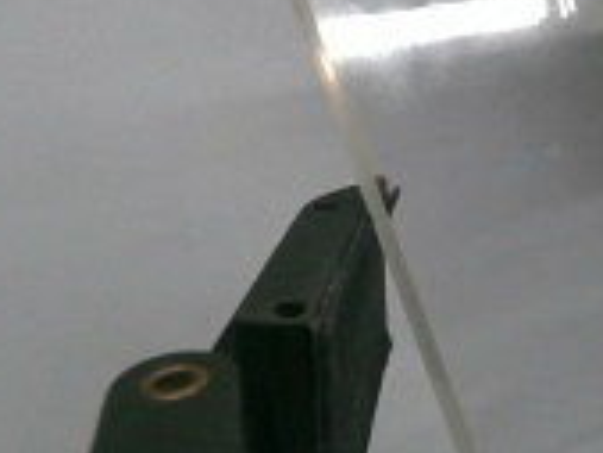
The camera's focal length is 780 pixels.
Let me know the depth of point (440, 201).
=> 0.180 metres
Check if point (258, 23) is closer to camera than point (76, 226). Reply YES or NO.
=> NO
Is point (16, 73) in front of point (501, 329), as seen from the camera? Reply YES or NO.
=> NO
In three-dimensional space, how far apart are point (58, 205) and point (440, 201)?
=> 0.083 metres
